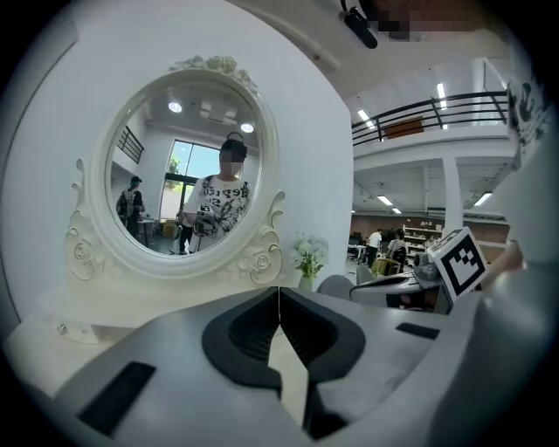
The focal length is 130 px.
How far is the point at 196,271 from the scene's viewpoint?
0.938 feet

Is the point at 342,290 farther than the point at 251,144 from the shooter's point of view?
Yes

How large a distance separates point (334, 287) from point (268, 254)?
54.0 centimetres

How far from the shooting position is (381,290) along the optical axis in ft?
0.451

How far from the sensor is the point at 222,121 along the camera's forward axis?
1.059ft

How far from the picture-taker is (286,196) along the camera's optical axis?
1.509 feet

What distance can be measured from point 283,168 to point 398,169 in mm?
3205

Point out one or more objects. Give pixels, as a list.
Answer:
- mirror (188, 175)

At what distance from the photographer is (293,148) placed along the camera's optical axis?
18.38 inches

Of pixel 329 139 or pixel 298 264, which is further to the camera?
pixel 329 139

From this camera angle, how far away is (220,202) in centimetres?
34.5

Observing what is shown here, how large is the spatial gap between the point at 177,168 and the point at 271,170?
264 millimetres

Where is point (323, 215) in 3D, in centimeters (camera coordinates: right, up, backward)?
(20.7, 4.0, -61.3)

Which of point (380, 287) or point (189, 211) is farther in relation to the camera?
point (189, 211)

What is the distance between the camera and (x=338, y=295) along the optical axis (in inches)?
26.67

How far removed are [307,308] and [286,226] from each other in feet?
1.305

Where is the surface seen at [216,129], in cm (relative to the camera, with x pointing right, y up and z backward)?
(-18.9, 27.8, -32.0)

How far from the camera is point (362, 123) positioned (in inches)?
96.65
